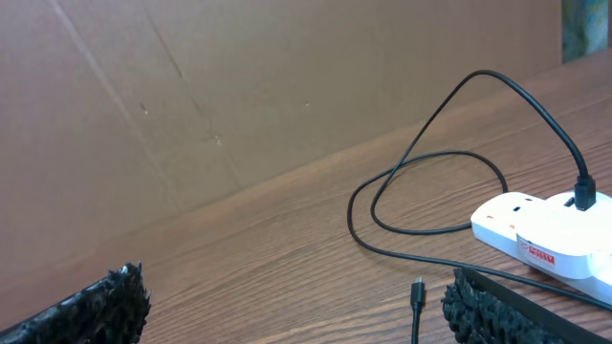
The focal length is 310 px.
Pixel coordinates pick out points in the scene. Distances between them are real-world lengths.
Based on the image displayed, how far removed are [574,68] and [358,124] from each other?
1.287 ft

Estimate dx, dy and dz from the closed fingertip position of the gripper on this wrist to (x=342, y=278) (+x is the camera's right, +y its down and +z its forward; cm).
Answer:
(4.4, 8.4, 24.5)

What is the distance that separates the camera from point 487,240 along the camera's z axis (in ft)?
0.98

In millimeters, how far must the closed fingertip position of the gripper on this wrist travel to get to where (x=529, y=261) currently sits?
251

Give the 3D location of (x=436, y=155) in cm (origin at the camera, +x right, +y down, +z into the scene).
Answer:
(20.7, -2.4, 47.9)

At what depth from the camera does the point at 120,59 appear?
0.56m

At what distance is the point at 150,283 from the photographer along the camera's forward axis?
488 millimetres

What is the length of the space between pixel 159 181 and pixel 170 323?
34.8 centimetres

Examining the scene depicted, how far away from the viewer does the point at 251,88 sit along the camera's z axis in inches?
23.08

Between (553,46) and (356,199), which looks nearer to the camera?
(356,199)

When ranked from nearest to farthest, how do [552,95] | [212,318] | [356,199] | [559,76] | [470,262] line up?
1. [470,262]
2. [212,318]
3. [356,199]
4. [552,95]
5. [559,76]

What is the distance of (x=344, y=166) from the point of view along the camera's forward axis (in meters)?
0.57

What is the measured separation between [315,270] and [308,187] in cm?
20.8

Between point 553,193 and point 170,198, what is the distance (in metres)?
0.65

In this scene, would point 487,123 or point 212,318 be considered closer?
point 212,318

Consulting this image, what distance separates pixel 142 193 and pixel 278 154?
308 millimetres

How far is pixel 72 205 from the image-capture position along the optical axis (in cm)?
67.4

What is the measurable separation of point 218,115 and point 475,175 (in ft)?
1.49

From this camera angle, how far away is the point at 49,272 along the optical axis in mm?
699

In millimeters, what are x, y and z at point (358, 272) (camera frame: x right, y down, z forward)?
(60, 112, 338)

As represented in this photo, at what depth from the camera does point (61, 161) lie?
63.5cm

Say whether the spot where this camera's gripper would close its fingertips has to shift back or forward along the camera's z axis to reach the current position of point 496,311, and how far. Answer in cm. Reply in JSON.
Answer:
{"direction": "back", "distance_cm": 2.0}

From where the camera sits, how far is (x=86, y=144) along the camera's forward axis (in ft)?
2.04

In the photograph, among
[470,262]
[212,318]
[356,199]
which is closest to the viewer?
[470,262]

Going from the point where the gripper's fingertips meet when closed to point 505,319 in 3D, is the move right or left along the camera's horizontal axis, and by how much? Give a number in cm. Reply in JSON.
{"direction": "right", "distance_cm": 4.7}

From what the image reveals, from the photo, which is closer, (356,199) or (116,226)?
(356,199)

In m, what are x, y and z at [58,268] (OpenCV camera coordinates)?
(-0.561, 0.224, 0.704)
